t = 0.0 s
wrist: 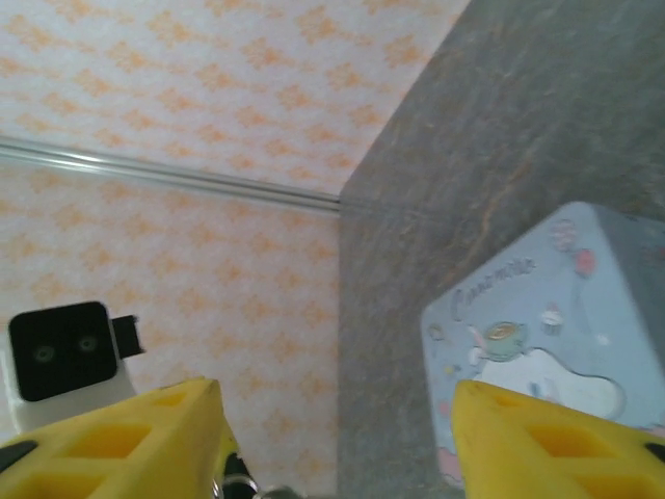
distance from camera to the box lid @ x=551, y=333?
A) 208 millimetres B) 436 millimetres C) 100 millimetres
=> A
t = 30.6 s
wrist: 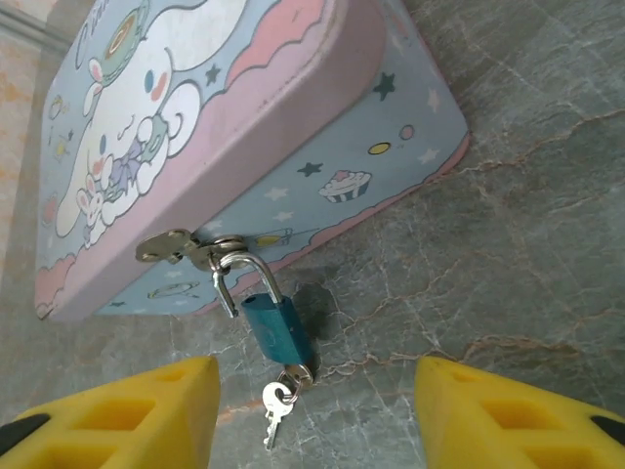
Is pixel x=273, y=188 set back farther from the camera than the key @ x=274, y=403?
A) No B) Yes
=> A
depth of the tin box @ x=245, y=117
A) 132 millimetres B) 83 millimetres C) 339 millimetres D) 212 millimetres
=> B
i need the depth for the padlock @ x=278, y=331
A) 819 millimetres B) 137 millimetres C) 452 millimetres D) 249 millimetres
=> B
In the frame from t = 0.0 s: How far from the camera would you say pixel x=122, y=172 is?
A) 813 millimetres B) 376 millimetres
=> A
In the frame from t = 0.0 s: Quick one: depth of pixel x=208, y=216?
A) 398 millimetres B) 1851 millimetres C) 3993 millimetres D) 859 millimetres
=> D
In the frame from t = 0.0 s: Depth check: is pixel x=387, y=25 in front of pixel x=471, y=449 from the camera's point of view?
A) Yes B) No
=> B
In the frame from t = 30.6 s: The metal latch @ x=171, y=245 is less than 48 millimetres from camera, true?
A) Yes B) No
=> B
